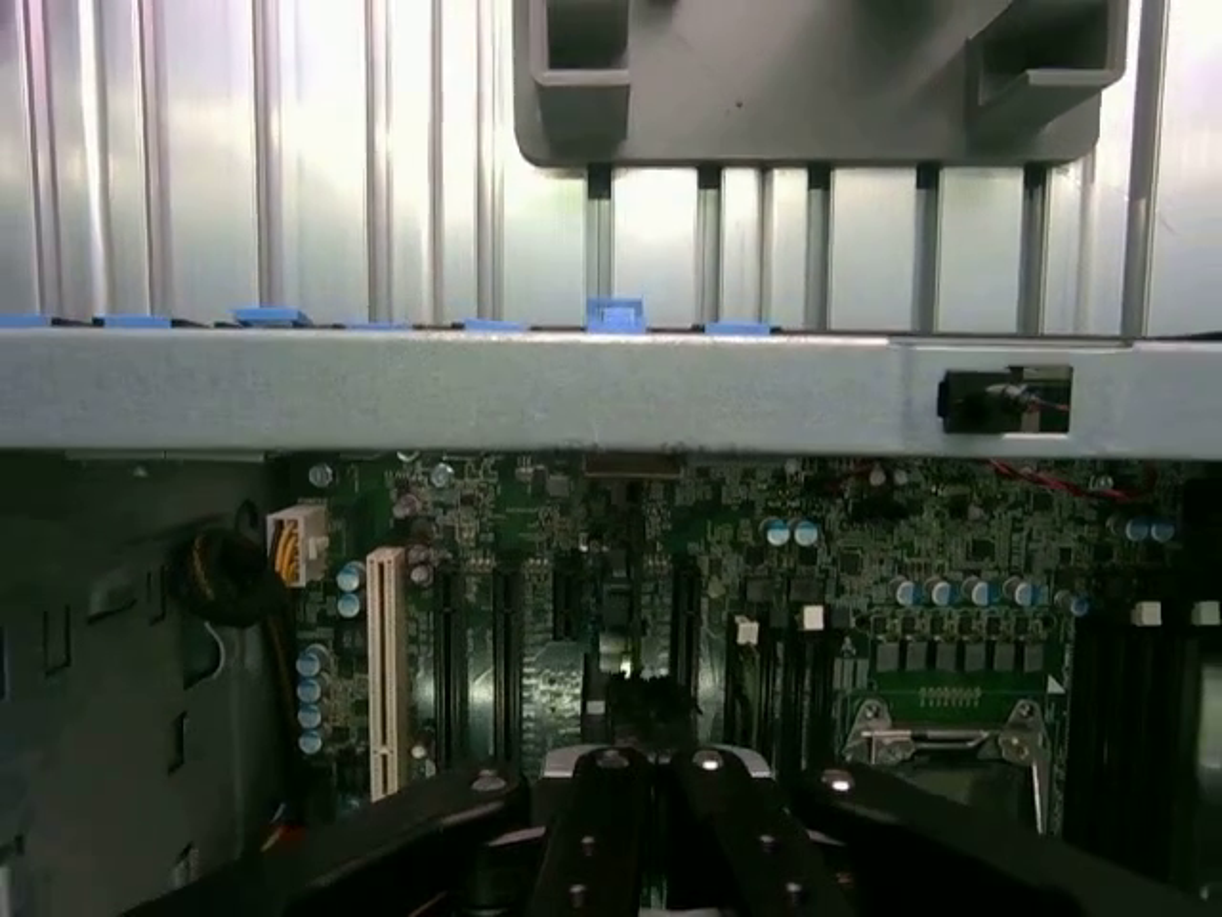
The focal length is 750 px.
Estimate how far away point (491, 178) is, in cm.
26.7
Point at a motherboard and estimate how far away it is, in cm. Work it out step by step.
Position in the image: (808, 612)
Edges: (297, 633), (1072, 646)
Apparent size = sqrt((1072 - 297)**2 + (646 - 633)**2) = 775 px
Actual size ~ 27.2 cm
Depth = focal length * actual size / apparent size = 750 * 27.2 / 775 = 26.3 cm
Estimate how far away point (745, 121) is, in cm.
26.3
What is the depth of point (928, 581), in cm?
26.1
